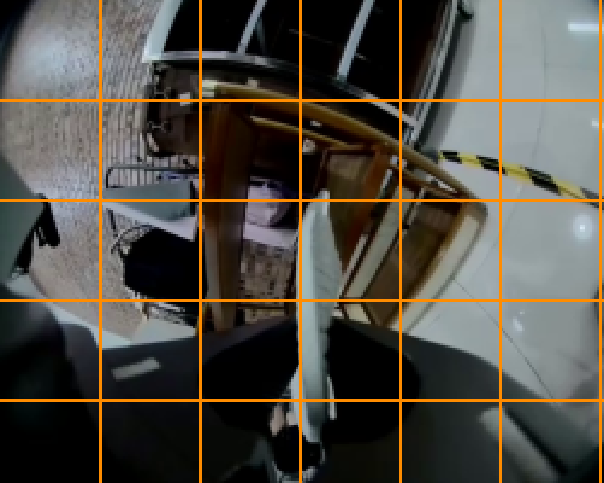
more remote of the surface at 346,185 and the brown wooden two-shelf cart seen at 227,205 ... surface at 346,185
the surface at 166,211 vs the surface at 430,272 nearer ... surface at 430,272
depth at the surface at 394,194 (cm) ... 55.4
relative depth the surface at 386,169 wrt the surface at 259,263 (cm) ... -99.0
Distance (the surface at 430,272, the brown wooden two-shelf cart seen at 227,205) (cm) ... 48.0
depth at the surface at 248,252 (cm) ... 112.3
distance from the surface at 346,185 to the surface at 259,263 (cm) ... 99.7
